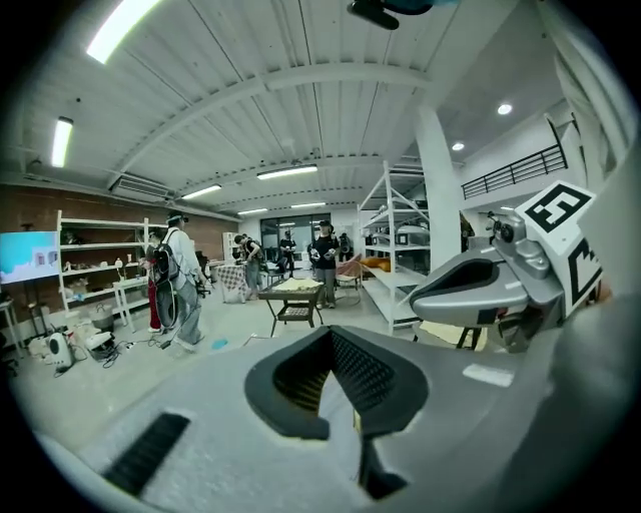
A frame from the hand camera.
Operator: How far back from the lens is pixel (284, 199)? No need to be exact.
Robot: Roughly 480 centimetres.
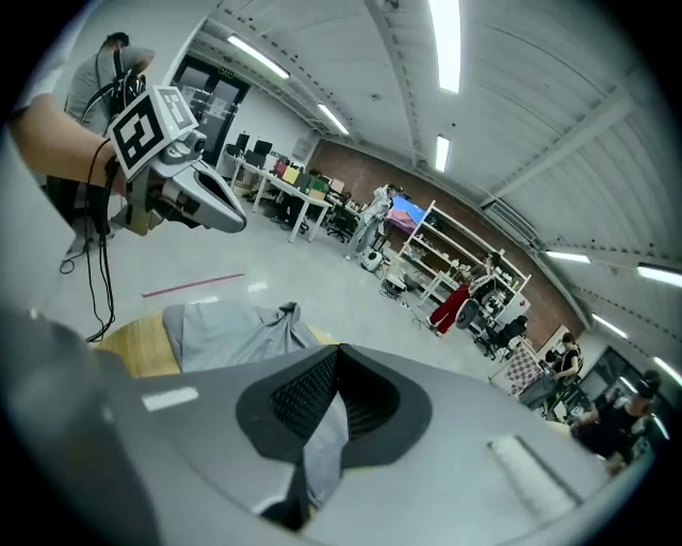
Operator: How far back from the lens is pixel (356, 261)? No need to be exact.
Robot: Roughly 332 centimetres.
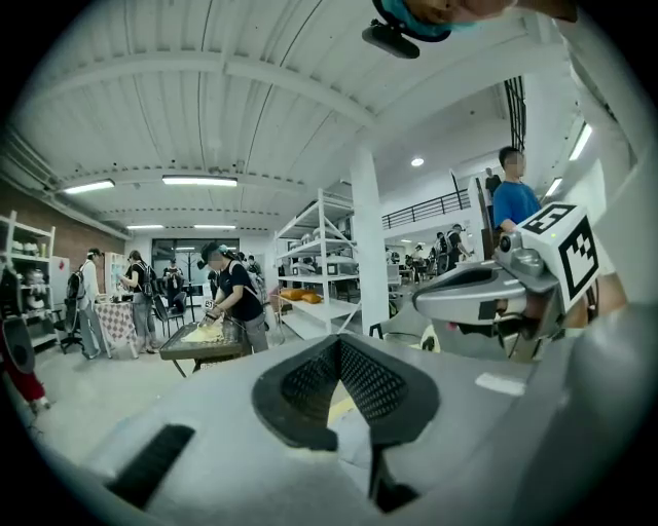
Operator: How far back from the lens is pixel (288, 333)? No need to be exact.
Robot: Roughly 259 centimetres.
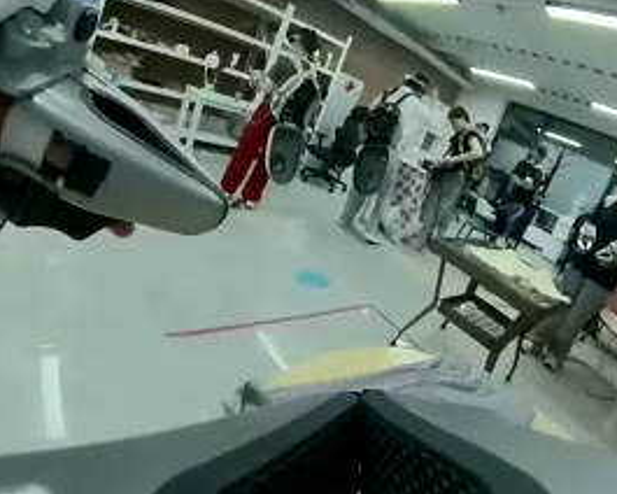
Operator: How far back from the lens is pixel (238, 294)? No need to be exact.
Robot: Roughly 189 centimetres.
